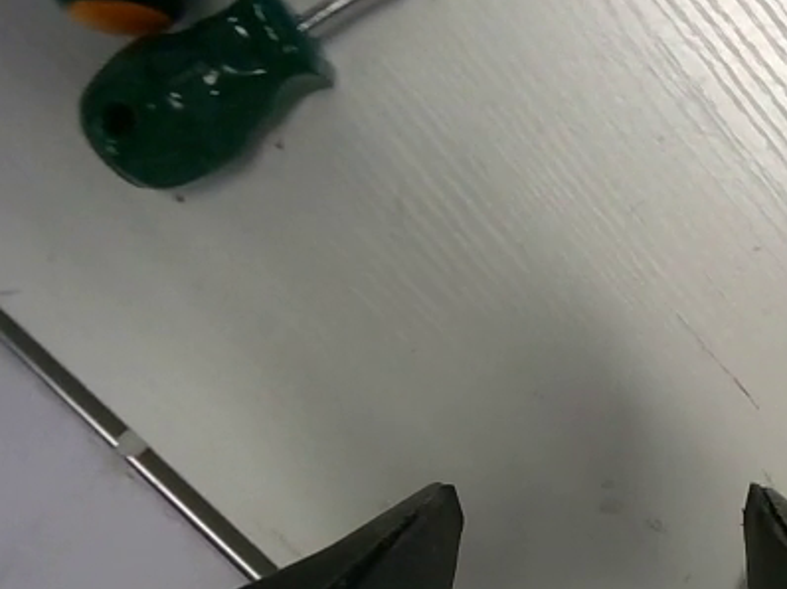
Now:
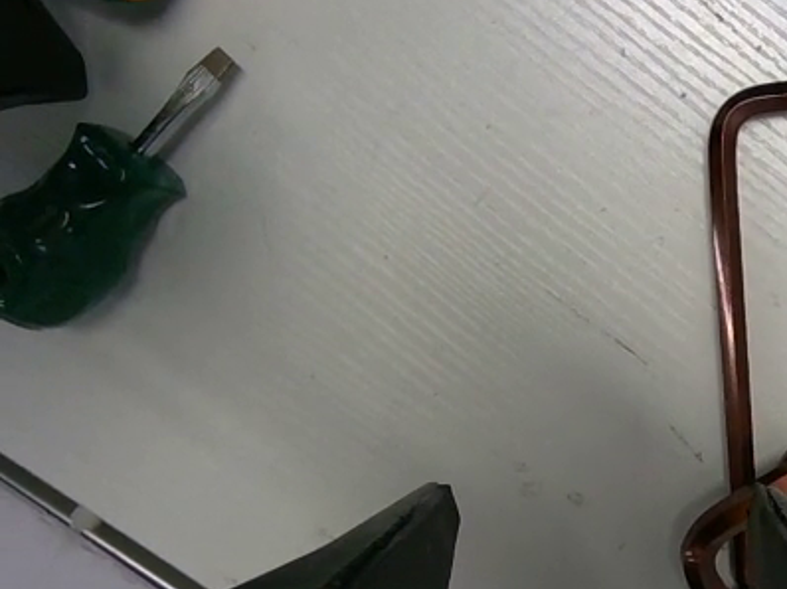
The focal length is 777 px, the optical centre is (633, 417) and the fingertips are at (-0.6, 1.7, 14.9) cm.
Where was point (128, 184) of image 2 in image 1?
[287, 61]
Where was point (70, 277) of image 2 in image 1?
[194, 143]
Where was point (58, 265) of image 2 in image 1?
[186, 127]
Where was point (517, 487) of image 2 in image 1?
[597, 502]
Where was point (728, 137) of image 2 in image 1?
out of view
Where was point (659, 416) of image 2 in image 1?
[756, 462]
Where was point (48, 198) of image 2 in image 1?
[200, 52]
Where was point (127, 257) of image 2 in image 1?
[250, 136]
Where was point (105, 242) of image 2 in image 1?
[244, 115]
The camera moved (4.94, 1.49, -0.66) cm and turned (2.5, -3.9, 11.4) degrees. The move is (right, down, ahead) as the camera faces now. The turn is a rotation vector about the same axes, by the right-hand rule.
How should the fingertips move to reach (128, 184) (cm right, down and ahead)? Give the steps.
In image 1: (287, 61)
Lens distortion: small
Corrected for the turn = (287, 61) rotated by (-2.5, 3.9, -11.4) degrees = (297, 177)
Disparity in x = 297 - 128 = 169 px
Pixels from centre = 297 - 633 = -336 px
Depth = (focal length * move right - pixels from centre * move ahead) / disparity = (777 * 4.94 - (-336) * (-0.66)) / 169 = (3838.38 - 221.76) / 169 = 3616.62 / 169 = 21.4 cm
Right of the camera: about -14.1 cm
Down from the camera: about -6.5 cm
From the fingertips = (right, down, depth) - fingertips = (-14.1, -6.5, 21.4) - (-0.6, 1.7, 14.9) = (-13.5, -8.2, 6.5) cm
Would closing now pinch that exact spot? no
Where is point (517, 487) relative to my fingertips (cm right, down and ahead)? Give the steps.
In image 1: (597, 502)
Lens distortion: small
Corrected for the turn = (597, 502) rotated by (-2.5, 3.9, -11.4) degrees = (671, 536)
Disparity in x = 671 - 517 = 154 px
Pixels from centre = 671 - 633 = 38 px
Depth = (focal length * move right - pixels from centre * move ahead) / disparity = (777 * 4.94 - 38 * (-0.66)) / 154 = (3838.38 - (-25.08)) / 154 = 3863.46 / 154 = 25.1 cm
Right of the camera = (x - centre x) * depth / focal length = (517 - 633) * 25.1 / 777 = -3.7 cm
Down from the camera = (y - centre y) * depth / focal length = (487 - 417) * 25.1 / 777 = 2.3 cm
From the fingertips = (right, down, depth) - fingertips = (-3.7, 2.3, 25.1) - (-0.6, 1.7, 14.9) = (-3.1, 0.6, 10.2) cm
Would closing now pinch that exact spot? no
